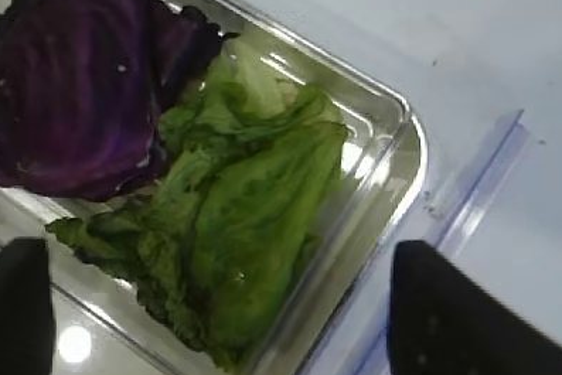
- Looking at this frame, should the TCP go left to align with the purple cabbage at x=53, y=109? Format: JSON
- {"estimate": true}
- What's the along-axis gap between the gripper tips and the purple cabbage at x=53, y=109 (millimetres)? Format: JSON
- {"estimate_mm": 164}
